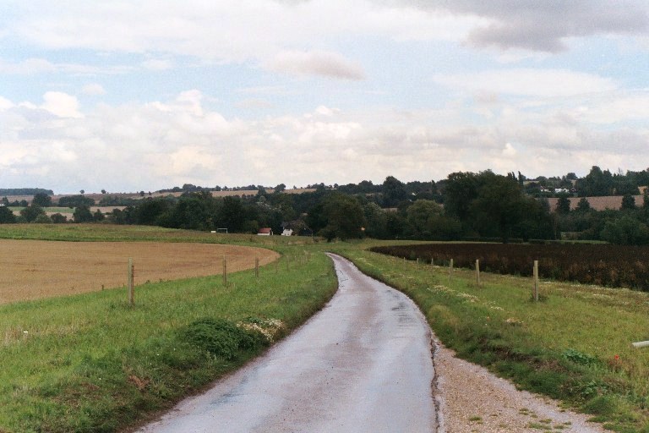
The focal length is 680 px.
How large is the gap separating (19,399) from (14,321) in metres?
10.2

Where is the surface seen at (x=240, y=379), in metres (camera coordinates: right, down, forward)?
(-1.60, 3.10, 12.93)

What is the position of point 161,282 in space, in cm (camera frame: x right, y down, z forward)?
(-877, 358, 3656)

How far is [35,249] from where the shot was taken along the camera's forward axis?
7319 centimetres

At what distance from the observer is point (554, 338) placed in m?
15.6

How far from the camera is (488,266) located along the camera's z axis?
52.6 metres

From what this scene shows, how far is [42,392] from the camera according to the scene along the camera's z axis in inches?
382

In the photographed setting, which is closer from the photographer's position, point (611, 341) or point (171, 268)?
point (611, 341)

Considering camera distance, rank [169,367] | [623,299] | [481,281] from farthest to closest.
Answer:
[481,281]
[623,299]
[169,367]

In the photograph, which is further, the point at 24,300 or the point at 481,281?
the point at 481,281

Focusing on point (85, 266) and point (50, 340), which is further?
point (85, 266)

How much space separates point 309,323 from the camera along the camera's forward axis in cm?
2183

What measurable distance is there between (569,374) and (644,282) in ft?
83.9

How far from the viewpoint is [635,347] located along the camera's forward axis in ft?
46.6

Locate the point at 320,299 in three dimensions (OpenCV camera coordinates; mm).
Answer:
(-162, 3540, 28844)

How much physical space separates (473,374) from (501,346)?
1.72 meters

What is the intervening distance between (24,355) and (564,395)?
985 centimetres

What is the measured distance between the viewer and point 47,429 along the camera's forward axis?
8547 millimetres

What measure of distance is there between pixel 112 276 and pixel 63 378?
36.3 m

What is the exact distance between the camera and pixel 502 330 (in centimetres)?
1670

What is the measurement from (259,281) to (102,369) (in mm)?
24000

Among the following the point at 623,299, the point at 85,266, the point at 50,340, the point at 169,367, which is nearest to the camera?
the point at 169,367

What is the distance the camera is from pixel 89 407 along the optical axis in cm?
945
